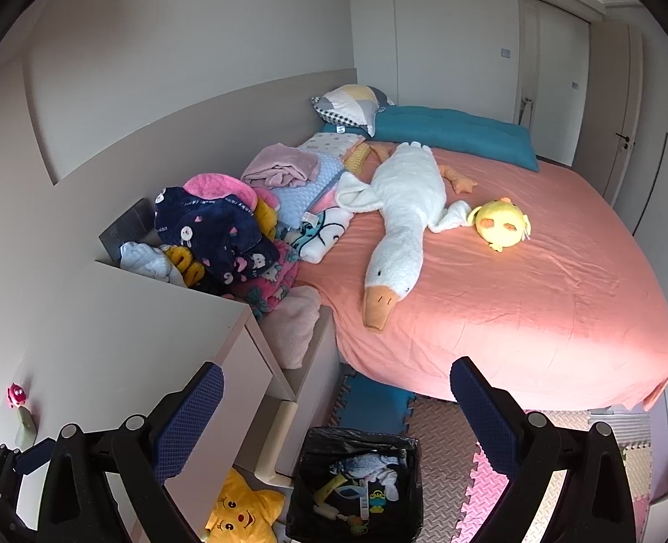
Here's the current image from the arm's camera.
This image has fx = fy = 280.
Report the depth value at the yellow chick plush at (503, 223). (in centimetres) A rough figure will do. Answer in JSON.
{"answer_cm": 77}

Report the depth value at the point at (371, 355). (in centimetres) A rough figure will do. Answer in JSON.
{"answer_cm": 80}

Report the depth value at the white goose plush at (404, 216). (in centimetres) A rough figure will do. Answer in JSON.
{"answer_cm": 78}

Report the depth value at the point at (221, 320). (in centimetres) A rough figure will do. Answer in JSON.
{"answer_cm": 33}

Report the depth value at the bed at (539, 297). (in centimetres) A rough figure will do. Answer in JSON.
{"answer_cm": 65}

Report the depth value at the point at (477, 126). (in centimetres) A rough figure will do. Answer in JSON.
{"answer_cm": 138}

